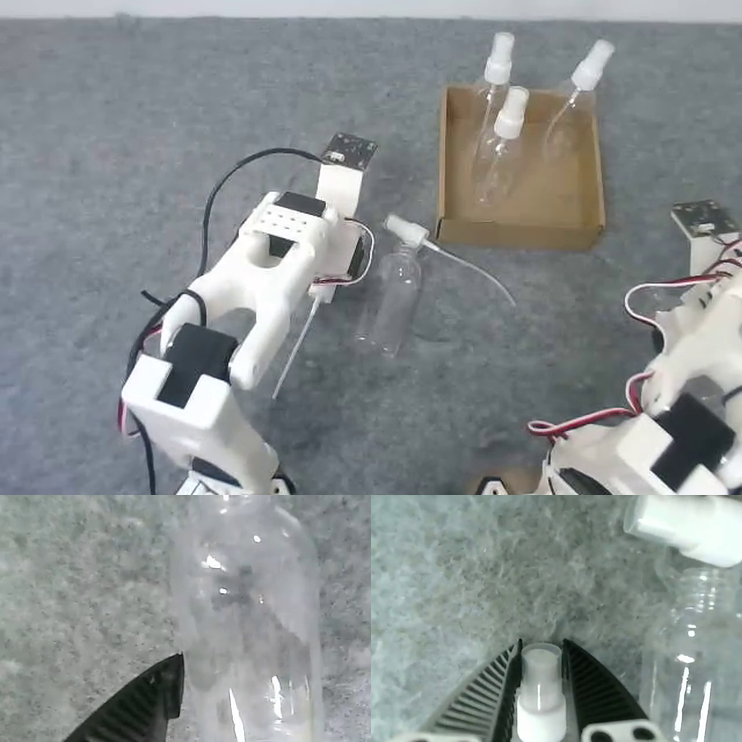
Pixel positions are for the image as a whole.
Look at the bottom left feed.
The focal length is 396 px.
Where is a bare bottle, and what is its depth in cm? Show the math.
Position in the image: (249, 659)
Endpoints: (179, 633), (318, 629)
Span in the image = √((318 − 179)² + (633 − 629)²) = 139 px
Physical span ≈ 5.1 cm
Depth = focal length × physical span ÷ span in the image = 396 × 5.1 ÷ 139 = 14.5 cm
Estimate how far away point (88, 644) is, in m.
0.15
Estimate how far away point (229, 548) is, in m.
0.12
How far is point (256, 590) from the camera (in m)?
0.13
